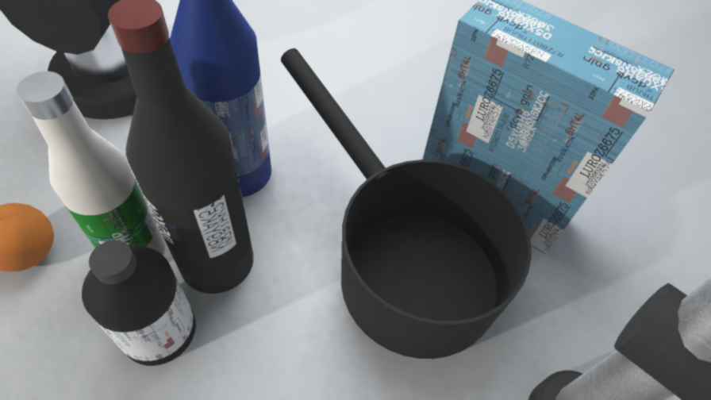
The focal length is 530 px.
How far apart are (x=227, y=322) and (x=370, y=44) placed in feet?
1.47

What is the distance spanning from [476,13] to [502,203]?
176 mm

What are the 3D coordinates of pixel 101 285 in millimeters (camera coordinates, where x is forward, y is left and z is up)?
(396, 189, -64)

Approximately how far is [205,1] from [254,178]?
21.3 cm

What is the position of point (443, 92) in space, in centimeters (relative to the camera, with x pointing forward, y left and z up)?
(51.2, -8.5, 10.4)

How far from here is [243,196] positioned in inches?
23.51

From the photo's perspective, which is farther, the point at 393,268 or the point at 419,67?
the point at 419,67

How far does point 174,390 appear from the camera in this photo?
476 millimetres

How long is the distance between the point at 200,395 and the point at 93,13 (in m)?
0.39

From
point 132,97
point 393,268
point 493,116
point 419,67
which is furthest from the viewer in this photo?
point 419,67

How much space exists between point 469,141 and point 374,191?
10.8cm

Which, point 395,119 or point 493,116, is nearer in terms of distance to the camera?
point 493,116

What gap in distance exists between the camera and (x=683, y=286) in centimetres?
56.8

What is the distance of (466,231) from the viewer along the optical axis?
58.3 cm

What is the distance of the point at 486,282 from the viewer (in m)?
0.55

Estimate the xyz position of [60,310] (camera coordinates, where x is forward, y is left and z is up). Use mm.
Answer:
(512, 284, -107)

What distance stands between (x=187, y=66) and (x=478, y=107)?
0.26 meters

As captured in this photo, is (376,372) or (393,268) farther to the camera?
(393,268)

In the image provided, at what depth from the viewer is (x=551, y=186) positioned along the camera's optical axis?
0.51 meters

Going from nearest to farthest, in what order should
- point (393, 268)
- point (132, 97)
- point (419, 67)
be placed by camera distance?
point (393, 268) → point (132, 97) → point (419, 67)

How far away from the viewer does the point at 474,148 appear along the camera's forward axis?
536 millimetres

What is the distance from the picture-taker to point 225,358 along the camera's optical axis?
1.625ft

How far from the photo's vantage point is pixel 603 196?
63.0 cm
